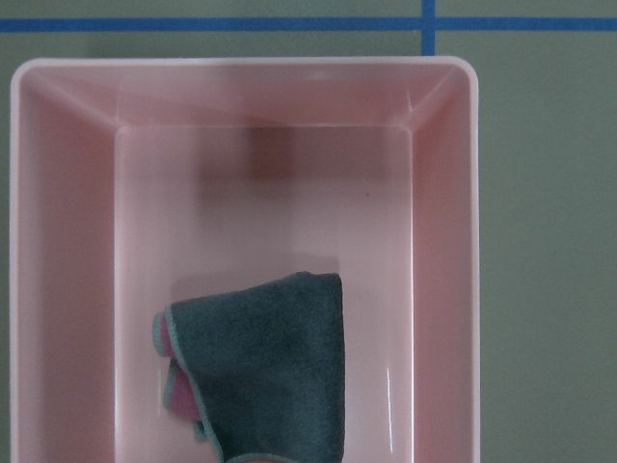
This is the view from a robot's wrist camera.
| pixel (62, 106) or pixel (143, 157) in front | pixel (62, 106) |
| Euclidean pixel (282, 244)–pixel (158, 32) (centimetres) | 18.7 |
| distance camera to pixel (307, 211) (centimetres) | 33.4 |
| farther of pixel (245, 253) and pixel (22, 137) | pixel (245, 253) |
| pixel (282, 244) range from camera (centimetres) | 33.3 |
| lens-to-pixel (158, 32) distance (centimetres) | 33.8 |
